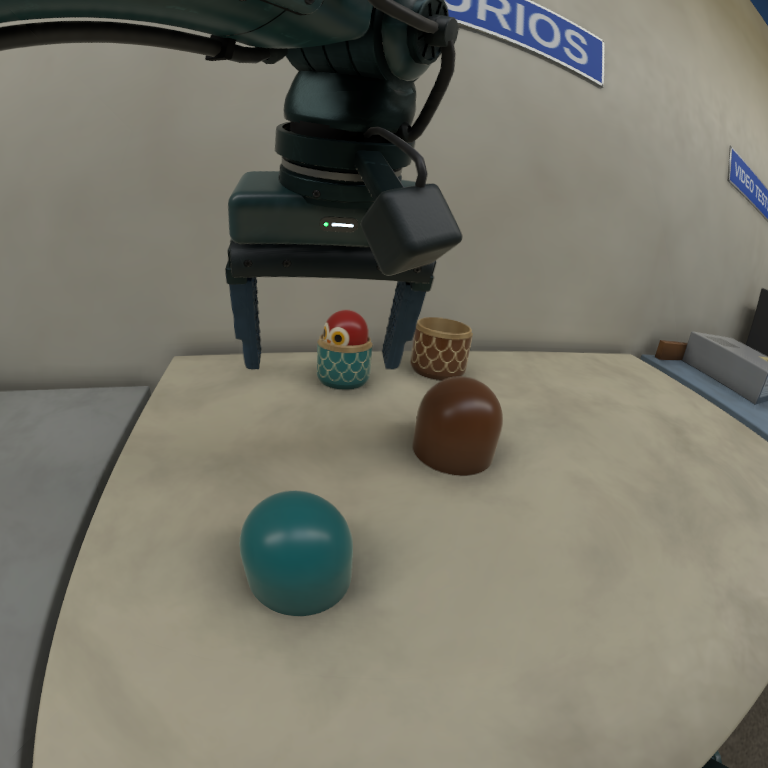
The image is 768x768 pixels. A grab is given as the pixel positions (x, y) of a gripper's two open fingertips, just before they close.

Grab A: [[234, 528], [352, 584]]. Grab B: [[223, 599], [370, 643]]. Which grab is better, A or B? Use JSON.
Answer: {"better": "A", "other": "misses"}

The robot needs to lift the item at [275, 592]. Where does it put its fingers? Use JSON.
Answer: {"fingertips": [[225, 552], [370, 544]]}

